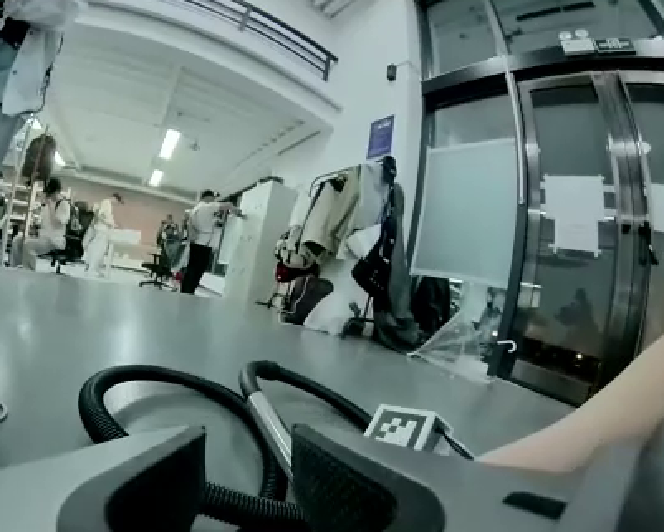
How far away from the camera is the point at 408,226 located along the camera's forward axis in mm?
2484

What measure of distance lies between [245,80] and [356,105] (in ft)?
4.31

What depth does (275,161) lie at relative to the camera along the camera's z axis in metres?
4.14

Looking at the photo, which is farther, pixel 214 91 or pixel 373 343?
pixel 214 91

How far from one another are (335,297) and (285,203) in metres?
1.77

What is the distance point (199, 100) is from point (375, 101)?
2.26m

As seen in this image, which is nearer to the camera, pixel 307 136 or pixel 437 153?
pixel 437 153

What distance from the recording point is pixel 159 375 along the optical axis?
0.40 metres

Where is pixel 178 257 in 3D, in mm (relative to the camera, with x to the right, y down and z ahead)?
(-2043, -168, 2978)

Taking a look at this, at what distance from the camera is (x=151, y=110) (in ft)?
9.27

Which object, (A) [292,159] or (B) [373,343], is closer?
(B) [373,343]

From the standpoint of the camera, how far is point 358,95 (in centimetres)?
296.6

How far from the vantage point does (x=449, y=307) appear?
270.4 cm

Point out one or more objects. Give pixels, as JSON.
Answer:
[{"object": "hose", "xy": [133, 373]}]

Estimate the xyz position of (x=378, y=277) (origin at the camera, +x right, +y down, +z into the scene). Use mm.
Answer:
(354, 85, 1985)

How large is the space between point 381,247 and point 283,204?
1697mm

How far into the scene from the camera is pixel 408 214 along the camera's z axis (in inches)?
97.28

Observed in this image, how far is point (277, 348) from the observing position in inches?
42.91
